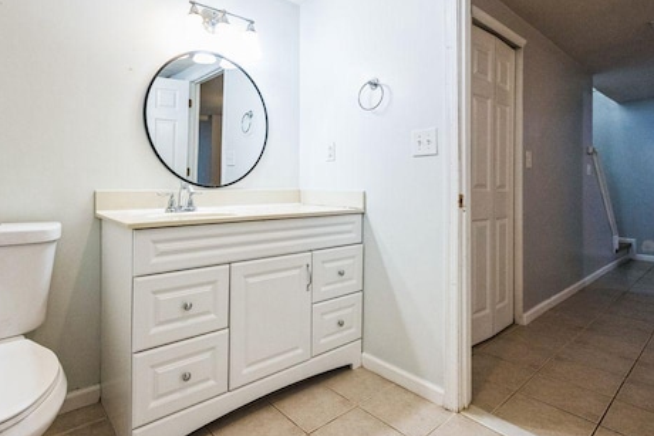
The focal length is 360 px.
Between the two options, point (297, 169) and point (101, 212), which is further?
point (297, 169)

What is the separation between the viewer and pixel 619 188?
5.34 meters

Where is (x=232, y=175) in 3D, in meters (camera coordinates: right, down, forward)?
(-0.56, -0.25, 2.02)

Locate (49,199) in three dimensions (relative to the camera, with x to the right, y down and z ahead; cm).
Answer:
(-118, -8, 141)

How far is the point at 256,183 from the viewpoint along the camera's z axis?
2154mm

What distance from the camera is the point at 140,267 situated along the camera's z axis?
120cm

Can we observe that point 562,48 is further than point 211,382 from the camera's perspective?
Yes

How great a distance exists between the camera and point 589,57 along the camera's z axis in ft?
11.2

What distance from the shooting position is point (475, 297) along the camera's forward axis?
2345 millimetres

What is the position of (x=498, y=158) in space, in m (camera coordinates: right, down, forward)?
(1.10, -0.41, 2.46)

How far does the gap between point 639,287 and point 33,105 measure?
194 inches

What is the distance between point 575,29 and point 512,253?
69.0 inches

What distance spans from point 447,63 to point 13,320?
1981 millimetres

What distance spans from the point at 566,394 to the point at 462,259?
0.84 meters

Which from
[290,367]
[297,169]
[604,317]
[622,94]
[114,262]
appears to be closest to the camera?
[114,262]

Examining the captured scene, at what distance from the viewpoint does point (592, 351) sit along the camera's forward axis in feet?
7.72

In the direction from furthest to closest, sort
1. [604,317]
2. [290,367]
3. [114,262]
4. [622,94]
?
[622,94]
[604,317]
[290,367]
[114,262]

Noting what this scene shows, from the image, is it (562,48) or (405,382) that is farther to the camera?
(562,48)

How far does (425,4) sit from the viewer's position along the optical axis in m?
1.64

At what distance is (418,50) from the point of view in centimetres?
169

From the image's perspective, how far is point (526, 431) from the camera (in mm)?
1596

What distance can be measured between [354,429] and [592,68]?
4.04m

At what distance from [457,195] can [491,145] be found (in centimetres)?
97
